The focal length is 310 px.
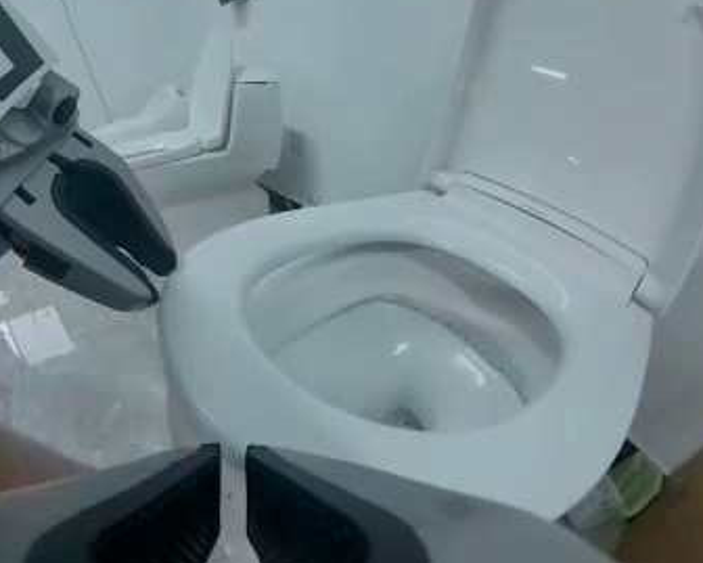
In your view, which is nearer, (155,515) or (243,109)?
(155,515)

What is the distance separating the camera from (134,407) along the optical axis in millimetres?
594

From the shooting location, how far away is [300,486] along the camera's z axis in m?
0.075

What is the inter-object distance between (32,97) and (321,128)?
3.862 feet

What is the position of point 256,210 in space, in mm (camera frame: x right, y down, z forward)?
(-370, -292, 1230)

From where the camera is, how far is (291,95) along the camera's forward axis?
1.216 m

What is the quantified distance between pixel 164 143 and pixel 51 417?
3.263 ft

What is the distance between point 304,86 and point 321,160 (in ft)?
0.975

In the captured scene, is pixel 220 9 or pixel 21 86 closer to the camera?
pixel 21 86

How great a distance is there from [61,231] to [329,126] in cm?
115.8

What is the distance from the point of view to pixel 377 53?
2.868ft

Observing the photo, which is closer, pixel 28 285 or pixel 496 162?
pixel 496 162

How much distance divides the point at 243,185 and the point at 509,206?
93.2 centimetres

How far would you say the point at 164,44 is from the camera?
175.9cm

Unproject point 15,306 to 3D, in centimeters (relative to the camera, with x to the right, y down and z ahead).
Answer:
(-119.8, 8.5, 72.7)

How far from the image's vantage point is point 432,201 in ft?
1.673

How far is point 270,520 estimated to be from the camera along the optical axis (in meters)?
0.083

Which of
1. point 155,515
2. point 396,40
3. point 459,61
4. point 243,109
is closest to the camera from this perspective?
point 155,515

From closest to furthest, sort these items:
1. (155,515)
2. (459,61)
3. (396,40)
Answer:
(155,515) < (459,61) < (396,40)

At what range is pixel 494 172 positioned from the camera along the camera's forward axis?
1.661 feet

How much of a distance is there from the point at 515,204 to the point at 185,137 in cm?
105.1

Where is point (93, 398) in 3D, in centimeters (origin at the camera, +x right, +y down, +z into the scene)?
(-61.2, 29.7, 57.2)

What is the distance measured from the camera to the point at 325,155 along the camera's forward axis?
1208mm
